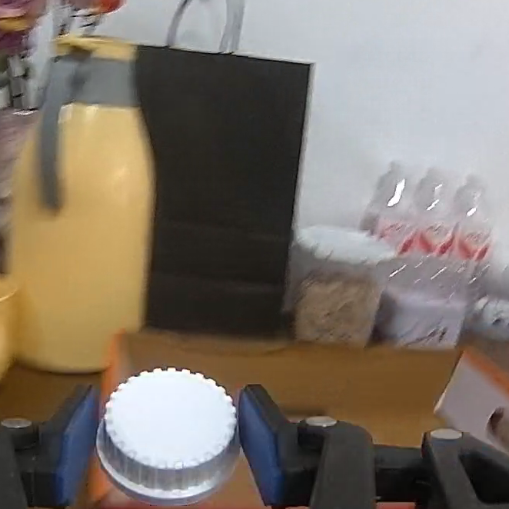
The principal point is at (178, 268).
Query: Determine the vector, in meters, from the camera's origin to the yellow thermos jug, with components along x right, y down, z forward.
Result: (-0.079, -0.069, 0.500)
